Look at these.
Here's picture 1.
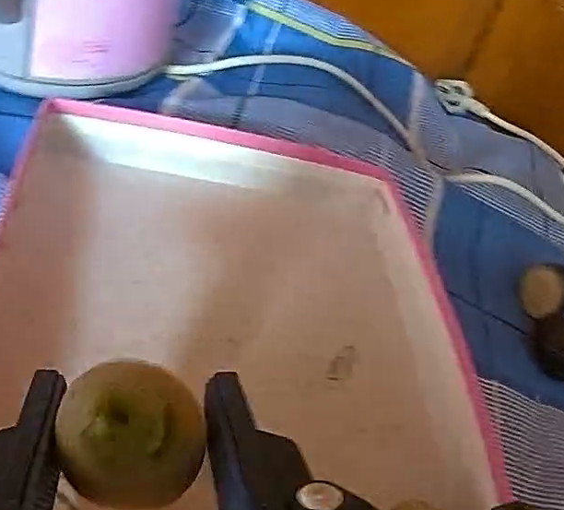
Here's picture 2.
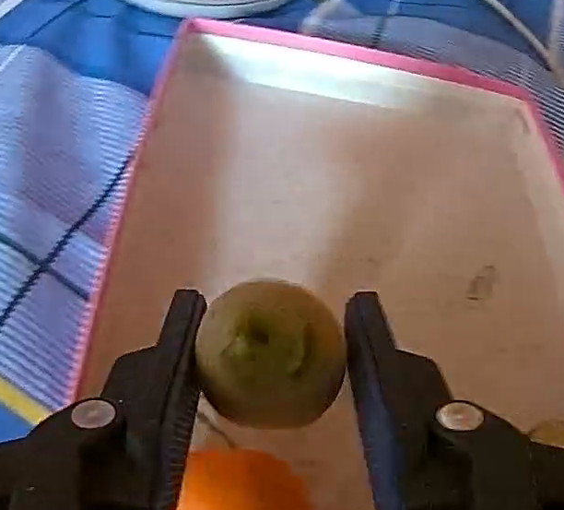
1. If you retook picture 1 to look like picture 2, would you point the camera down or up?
down
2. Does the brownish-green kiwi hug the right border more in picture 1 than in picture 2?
no
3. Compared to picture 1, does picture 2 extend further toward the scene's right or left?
left
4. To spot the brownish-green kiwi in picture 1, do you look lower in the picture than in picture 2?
yes
